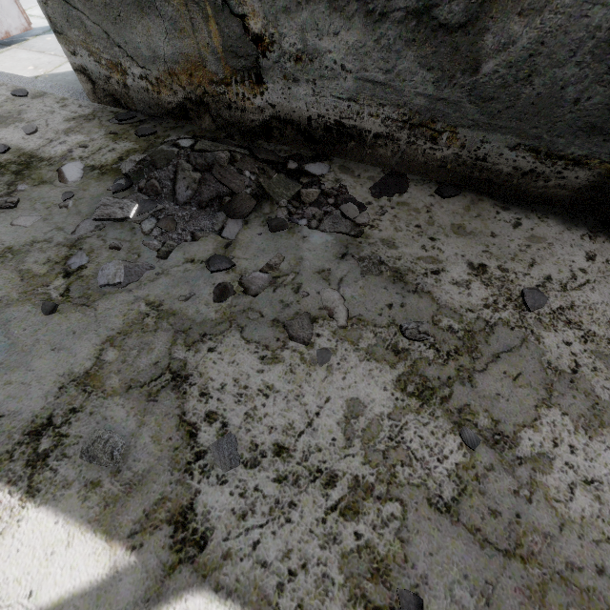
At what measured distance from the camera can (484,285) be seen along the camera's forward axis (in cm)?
204

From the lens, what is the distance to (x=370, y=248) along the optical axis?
2.21 meters

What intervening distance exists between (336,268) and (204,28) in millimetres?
2094

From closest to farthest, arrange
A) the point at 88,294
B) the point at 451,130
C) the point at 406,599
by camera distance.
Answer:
1. the point at 406,599
2. the point at 88,294
3. the point at 451,130

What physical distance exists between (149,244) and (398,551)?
7.53 feet

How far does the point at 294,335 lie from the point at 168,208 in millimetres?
1479

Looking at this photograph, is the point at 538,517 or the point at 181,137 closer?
the point at 538,517

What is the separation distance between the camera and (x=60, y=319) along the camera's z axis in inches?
73.4

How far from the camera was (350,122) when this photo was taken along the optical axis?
2.49 m

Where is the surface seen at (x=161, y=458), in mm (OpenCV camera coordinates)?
(-693, 743, 1473)

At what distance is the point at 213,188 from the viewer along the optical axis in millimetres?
2324

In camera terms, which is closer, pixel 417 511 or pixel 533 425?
pixel 417 511

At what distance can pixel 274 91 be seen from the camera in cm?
250

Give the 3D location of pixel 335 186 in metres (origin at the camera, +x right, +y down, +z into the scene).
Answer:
(0.26, -1.00, 2.57)

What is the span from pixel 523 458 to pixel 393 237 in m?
1.53

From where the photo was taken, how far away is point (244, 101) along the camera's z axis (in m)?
2.66

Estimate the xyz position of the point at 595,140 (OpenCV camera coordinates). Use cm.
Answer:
(193, -110, 203)

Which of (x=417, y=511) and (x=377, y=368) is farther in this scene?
(x=377, y=368)

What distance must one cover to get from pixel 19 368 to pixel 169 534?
1.25m

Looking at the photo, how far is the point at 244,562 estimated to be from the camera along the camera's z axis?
4.18 ft

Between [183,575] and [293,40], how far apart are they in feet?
10.4

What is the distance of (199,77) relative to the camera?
2625 millimetres

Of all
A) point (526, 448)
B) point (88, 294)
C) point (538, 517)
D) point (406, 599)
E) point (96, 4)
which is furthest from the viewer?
point (96, 4)
